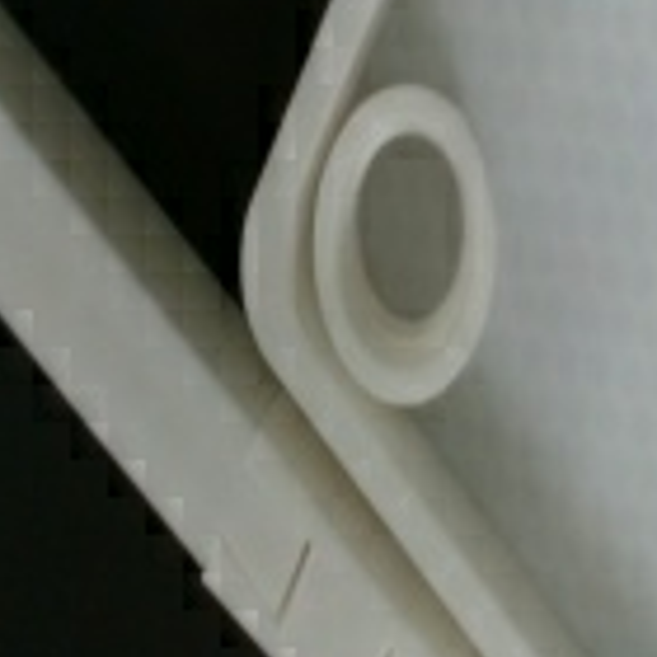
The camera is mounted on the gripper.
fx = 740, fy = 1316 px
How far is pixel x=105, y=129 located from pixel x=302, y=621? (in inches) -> 3.1
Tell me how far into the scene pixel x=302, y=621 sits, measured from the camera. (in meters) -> 0.146
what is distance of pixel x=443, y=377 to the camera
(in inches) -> 5.4
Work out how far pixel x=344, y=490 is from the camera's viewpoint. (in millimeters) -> 149
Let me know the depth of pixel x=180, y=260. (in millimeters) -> 165
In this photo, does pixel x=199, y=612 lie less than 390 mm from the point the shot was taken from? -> yes
